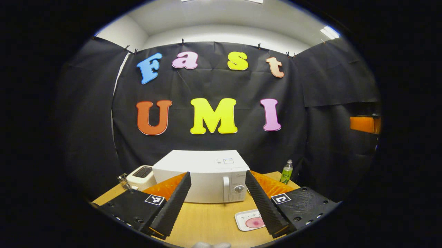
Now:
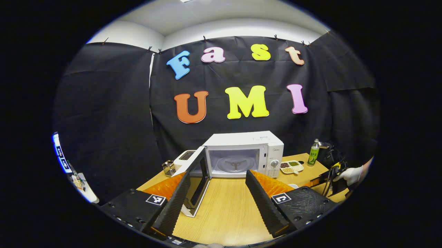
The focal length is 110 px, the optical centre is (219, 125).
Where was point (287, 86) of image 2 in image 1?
[260, 101]
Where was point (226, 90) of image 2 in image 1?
[192, 101]
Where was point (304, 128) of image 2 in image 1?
[276, 146]
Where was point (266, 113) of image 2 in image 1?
[234, 130]
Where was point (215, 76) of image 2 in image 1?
[183, 84]
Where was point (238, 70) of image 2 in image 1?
[209, 79]
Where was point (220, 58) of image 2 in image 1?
[192, 65]
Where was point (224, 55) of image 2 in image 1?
[197, 61]
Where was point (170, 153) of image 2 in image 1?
[130, 165]
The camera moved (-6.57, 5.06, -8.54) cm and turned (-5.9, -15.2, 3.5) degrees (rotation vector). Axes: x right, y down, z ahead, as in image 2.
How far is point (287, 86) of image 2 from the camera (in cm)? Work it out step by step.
Match in image 1: (260, 101)
Lens distortion: too large to triangulate
Depth by eye: about 75.1 cm
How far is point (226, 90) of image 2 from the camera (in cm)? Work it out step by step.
Match in image 1: (192, 101)
Lens distortion: too large to triangulate
Depth by eye: about 84.8 cm
